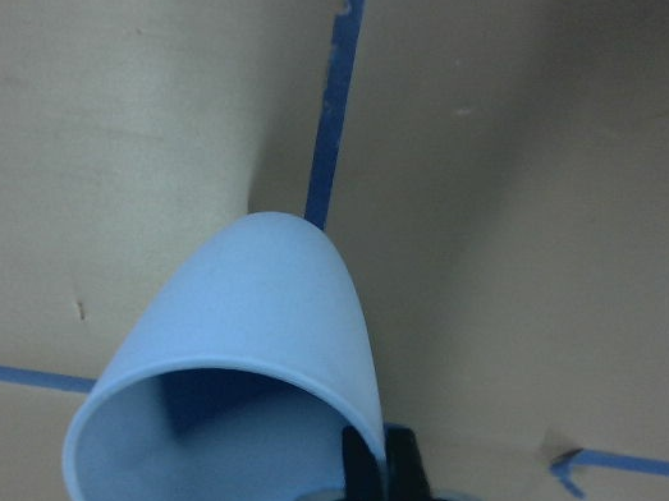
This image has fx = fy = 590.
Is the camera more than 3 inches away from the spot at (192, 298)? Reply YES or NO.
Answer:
YES
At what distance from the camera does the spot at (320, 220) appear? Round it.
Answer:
10 inches
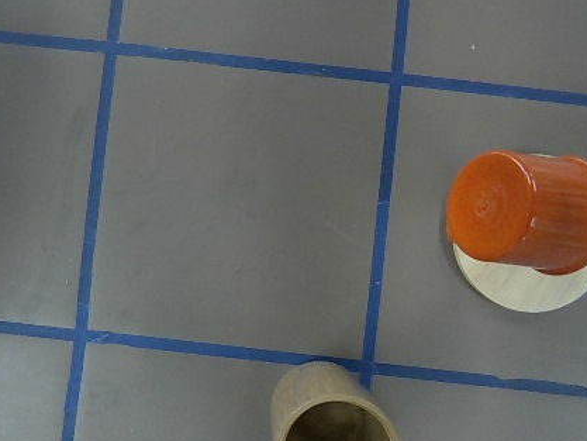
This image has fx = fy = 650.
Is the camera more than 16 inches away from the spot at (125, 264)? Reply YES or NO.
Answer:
YES
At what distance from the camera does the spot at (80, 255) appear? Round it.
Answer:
21 inches
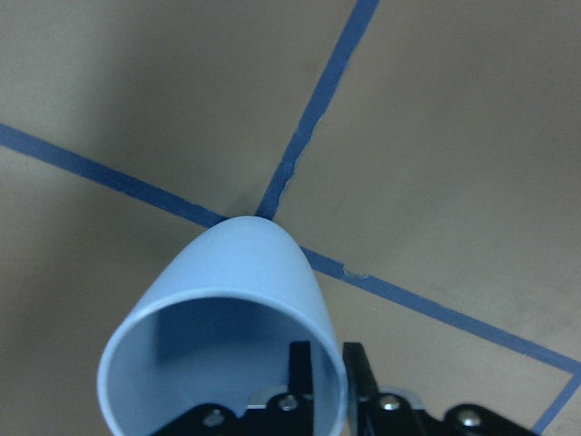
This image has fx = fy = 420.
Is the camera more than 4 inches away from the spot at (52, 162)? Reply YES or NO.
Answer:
YES
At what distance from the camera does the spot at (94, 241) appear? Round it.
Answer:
9 inches
